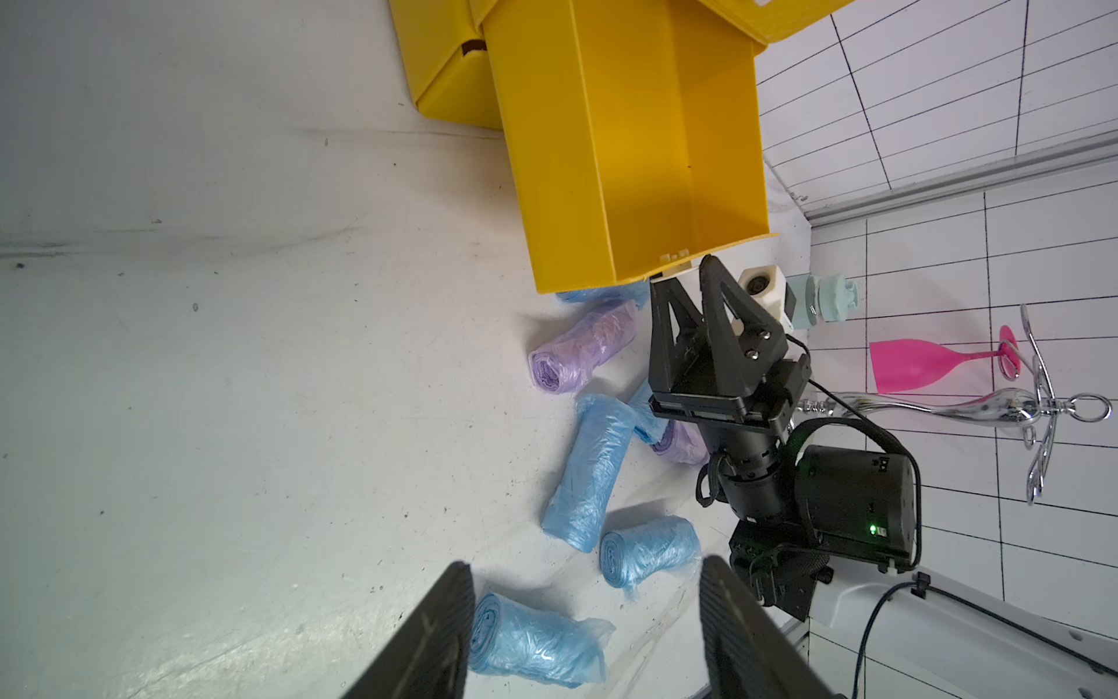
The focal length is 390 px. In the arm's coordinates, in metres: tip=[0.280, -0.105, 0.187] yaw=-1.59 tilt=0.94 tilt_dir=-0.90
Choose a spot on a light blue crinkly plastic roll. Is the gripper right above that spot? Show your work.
Light blue crinkly plastic roll: pixel (526, 642)
Going straight down, the gripper lands at: (349, 468)
Offset right in the picture ≈ 0.095 m
Offset up in the picture ≈ -0.111 m
Picture right, in the arm's axes = (cos(yaw), sin(yaw)) = (cos(-1.59), sin(-1.59)) = (-0.019, -1.000)
Picture up, in the arm's axes = (-sin(yaw), cos(yaw)) = (1.000, -0.019)
Move = offset right × picture right + offset up × picture up = 0.095 × (-0.019, -1.000) + (-0.111) × (1.000, -0.019) = (-0.113, -0.093) m
Target = tip + move = (0.280, -0.105) + (-0.113, -0.093) = (0.167, -0.198) m
Length of the move = √((-0.113)² + (-0.093)²) = 0.146 m
Lined up (within 0.02 m)? 0.146 ≥ 0.02, so no
